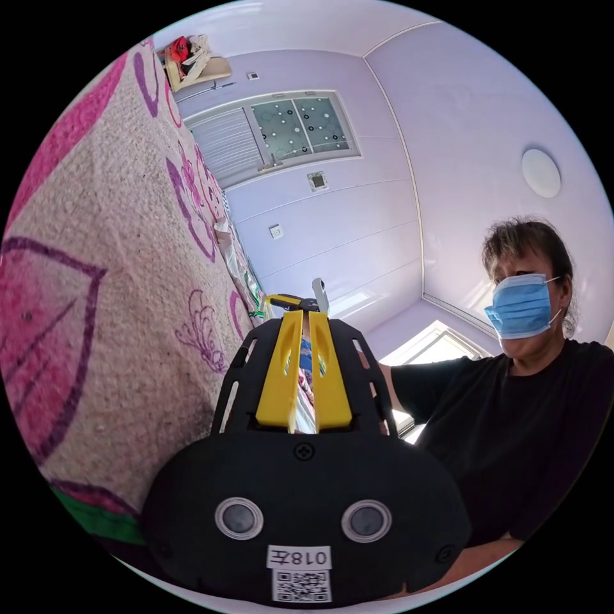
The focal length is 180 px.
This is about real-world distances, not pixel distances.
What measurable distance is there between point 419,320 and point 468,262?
138.5cm

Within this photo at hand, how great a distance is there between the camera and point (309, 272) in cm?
245.9

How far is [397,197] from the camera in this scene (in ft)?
7.844

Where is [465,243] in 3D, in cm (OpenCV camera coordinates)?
(242.5, -109.7, 206.4)

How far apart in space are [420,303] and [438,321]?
0.613m

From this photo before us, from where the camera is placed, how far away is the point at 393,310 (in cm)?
326.7

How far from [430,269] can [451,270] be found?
467 mm

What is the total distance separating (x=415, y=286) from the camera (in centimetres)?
321.9

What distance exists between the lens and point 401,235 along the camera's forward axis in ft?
8.780

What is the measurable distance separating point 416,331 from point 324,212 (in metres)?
2.486

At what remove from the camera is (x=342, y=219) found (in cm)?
230.0

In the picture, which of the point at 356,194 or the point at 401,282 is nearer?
the point at 356,194

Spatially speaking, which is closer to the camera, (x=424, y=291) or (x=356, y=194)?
(x=356, y=194)

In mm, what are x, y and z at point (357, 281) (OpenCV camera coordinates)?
(745, -506, 2760)

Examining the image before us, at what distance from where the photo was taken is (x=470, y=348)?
2223 mm

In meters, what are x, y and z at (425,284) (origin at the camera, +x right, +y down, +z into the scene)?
(2.351, -0.588, 3.208)

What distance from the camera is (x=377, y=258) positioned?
270.9 cm

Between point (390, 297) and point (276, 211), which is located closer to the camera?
point (276, 211)

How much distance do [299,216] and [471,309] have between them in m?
3.157

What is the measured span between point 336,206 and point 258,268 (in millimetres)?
1346

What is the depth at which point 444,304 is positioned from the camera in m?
2.923
